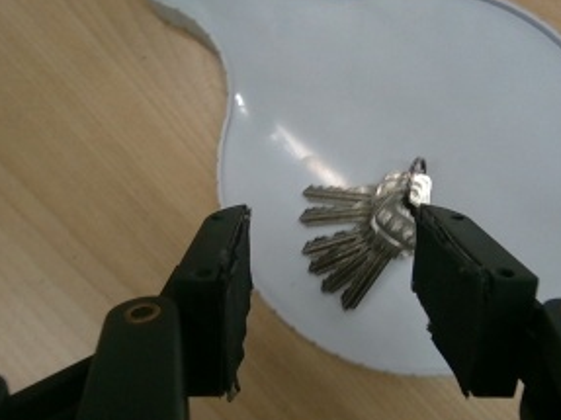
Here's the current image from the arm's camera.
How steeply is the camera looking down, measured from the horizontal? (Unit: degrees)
79 deg

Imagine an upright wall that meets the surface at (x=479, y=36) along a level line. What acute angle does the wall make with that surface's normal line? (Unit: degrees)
3 deg

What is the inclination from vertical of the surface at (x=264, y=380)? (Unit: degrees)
90 deg

